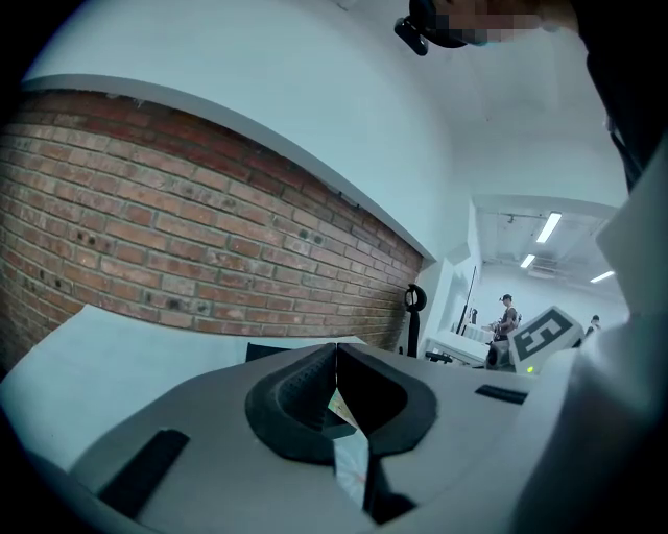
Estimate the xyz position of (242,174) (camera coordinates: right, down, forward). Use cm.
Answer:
(-30.2, -30.4, 43.2)

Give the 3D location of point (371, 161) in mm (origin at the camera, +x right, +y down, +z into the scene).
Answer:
(152, -442, 577)

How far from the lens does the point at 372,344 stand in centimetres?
103.4

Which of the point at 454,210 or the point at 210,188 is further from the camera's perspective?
the point at 454,210

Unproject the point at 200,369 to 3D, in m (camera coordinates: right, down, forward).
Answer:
(-0.340, 0.263, 0.285)

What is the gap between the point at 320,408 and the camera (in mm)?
82

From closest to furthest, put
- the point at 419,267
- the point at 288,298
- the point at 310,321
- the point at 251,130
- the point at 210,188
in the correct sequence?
the point at 251,130 → the point at 210,188 → the point at 288,298 → the point at 310,321 → the point at 419,267

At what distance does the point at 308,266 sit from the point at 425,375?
23.68 inches

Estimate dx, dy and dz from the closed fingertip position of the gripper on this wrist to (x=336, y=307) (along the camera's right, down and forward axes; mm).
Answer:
(2, 149, 663)

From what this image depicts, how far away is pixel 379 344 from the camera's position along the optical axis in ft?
3.595

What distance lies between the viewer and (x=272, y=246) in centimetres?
54.2

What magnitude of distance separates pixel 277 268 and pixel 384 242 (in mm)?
648

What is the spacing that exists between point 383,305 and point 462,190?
130.0 centimetres

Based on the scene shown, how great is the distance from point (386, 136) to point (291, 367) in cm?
91.8

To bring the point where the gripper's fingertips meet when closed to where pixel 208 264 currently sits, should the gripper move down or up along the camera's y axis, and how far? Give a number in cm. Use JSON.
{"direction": "up", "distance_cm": 6.1}

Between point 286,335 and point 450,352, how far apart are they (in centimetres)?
131.2

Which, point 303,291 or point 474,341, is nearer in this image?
point 303,291

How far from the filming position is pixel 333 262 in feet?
2.351

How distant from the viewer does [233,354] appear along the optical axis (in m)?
0.403

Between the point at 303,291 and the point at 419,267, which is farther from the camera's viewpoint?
the point at 419,267

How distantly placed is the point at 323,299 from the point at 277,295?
21.9cm

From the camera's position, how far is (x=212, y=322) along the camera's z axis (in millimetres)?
444

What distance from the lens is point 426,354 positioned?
44.00 inches

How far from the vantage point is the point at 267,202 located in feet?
1.649

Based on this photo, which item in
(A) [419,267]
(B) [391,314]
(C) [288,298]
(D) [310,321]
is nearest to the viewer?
(C) [288,298]

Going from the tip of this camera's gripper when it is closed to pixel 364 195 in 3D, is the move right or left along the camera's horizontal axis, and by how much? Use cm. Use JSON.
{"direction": "right", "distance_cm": 11.4}

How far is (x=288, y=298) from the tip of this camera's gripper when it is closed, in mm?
541
